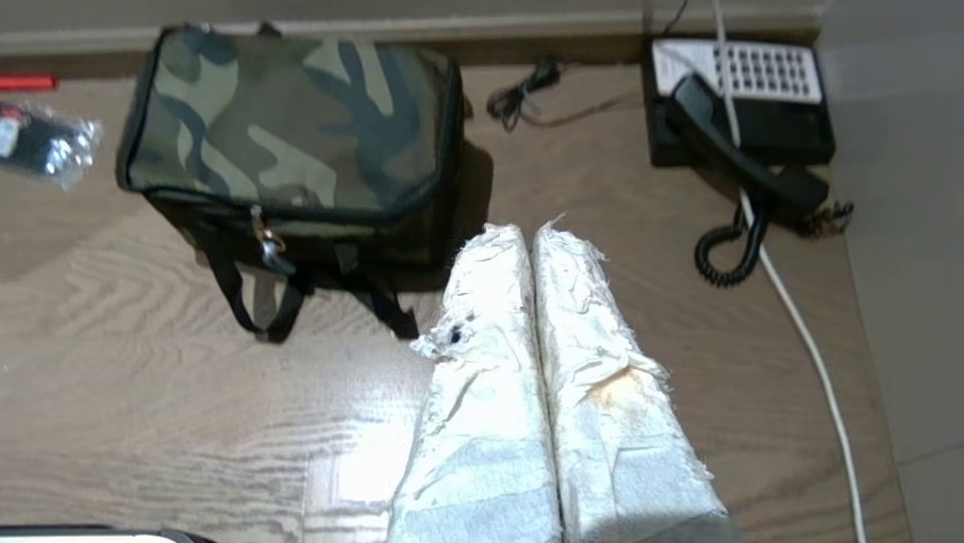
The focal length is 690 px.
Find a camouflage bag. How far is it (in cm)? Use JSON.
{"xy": [295, 129], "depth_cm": 65.9}
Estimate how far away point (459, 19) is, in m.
0.830
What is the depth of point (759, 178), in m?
0.743
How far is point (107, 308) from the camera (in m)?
0.787
